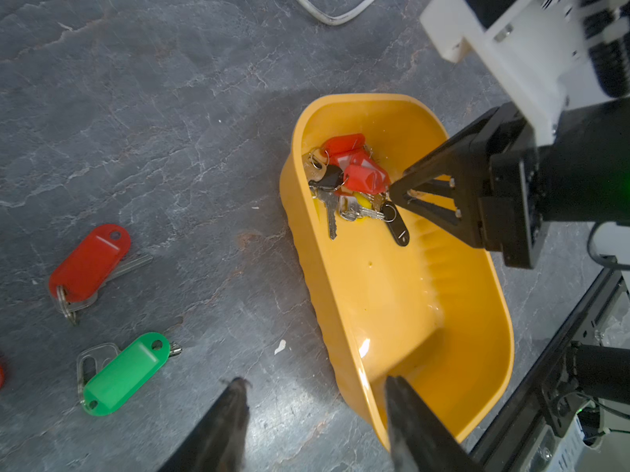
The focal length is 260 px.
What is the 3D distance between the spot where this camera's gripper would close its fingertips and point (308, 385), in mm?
129

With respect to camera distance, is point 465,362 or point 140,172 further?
point 465,362

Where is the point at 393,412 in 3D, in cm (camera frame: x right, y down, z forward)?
(2.5, 5.3, 8.5)

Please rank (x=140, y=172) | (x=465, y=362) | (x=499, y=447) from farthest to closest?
(x=499, y=447) > (x=465, y=362) > (x=140, y=172)

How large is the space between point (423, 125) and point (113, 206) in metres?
0.254

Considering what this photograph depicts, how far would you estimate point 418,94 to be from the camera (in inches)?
13.58

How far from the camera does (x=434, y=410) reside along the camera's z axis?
21.7cm

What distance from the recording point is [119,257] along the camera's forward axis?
0.168 metres

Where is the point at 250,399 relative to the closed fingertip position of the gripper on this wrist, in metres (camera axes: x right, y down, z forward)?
(-0.047, 0.058, 0.094)

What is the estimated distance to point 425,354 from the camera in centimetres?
26.4

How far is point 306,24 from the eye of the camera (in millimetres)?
279

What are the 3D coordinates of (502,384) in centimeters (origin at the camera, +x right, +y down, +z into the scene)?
(15.4, 11.4, 21.5)

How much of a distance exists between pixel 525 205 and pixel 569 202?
0.029 m

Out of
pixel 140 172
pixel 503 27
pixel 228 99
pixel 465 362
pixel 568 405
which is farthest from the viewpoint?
pixel 568 405

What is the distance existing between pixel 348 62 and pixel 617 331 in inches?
25.12

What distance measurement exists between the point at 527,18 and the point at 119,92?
9.68 inches

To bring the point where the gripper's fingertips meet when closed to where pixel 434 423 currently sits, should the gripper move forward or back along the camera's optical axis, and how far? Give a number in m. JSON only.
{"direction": "back", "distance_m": 0.026}

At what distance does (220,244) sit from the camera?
19.9 centimetres

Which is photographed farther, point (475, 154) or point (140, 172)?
point (140, 172)

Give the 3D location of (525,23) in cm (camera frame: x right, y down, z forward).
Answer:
(9.9, -9.4, 12.5)

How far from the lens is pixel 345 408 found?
0.219m

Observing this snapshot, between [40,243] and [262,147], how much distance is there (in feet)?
0.513

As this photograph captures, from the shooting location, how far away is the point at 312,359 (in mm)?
214

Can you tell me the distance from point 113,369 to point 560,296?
571 mm

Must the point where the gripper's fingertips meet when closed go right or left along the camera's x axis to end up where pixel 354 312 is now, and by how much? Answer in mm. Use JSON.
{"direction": "right", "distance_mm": 35}

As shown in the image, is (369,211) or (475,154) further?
(369,211)

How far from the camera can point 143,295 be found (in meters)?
0.172
